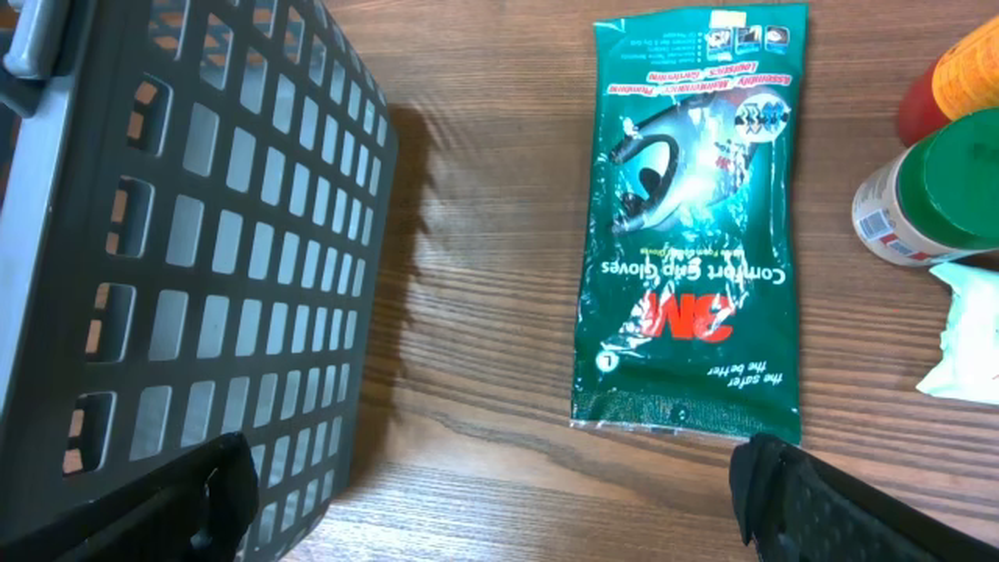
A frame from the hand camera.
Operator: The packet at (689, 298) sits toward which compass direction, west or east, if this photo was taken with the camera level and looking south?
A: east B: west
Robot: B
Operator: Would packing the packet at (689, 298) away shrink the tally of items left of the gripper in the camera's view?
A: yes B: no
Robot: B
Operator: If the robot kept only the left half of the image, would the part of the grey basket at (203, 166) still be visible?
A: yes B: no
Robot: A
